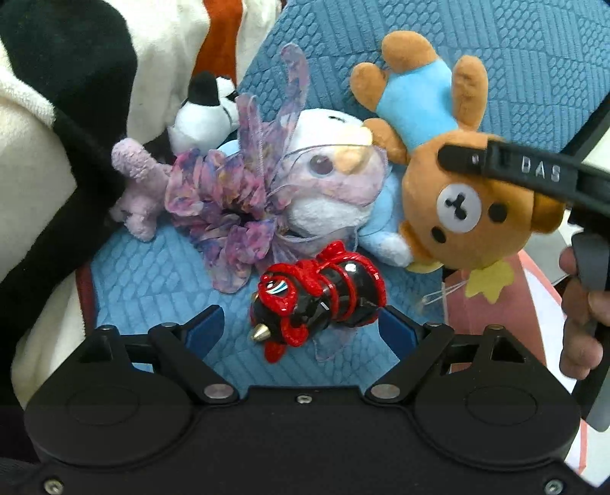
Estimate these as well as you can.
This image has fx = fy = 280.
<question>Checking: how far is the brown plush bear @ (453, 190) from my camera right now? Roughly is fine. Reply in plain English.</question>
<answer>The camera is 7 inches from the brown plush bear @ (453, 190).</answer>
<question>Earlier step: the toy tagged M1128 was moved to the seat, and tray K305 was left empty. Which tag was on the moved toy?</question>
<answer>M1128</answer>
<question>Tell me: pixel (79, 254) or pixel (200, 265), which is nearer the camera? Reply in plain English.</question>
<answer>It looks like pixel (79, 254) is nearer.</answer>
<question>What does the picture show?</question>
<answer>A gripper is held over a group of plush toys, a sheer purple fabric item and a shiny red and black toy on a blue quilted surface.</answer>
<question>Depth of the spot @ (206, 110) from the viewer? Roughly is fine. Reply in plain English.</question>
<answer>Around 8 inches.</answer>
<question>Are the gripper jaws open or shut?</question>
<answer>Open</answer>
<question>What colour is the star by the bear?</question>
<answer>The star is yellow.</answer>
